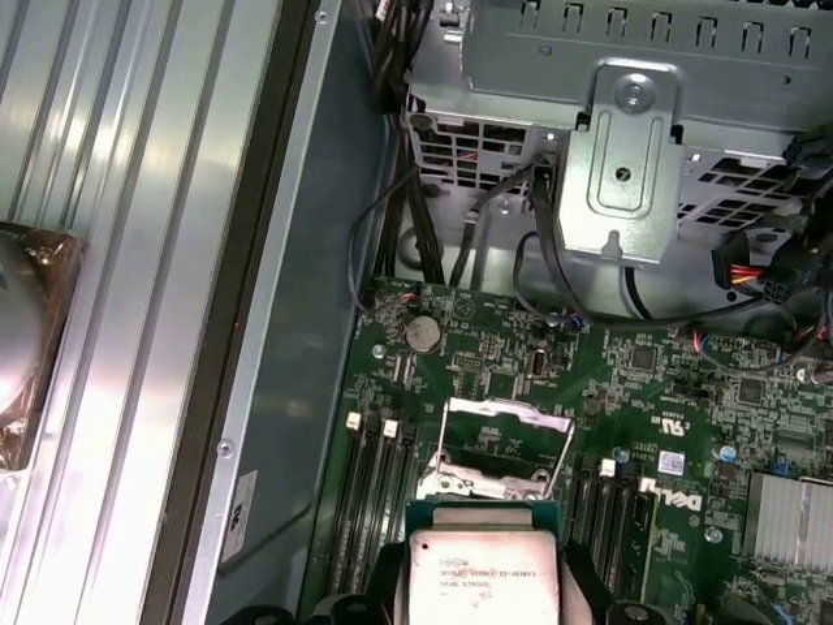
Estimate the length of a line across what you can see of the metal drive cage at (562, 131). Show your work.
Actual size ≈ 16.6 cm
Endpoints: (410, 131), (810, 131)
Size in the image = 810 - 410 = 400 px
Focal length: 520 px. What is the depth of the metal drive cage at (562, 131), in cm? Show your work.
Depth = focal length * actual size / size in the image = 520 * 16.6 / 400 = 21.6 cm
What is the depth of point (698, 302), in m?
0.30
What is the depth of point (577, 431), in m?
0.28
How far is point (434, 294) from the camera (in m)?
0.29
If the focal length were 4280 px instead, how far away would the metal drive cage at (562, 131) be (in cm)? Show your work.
Depth = focal length * actual size / size in the image = 4280 * 16.6 / 400 = 177.6 cm
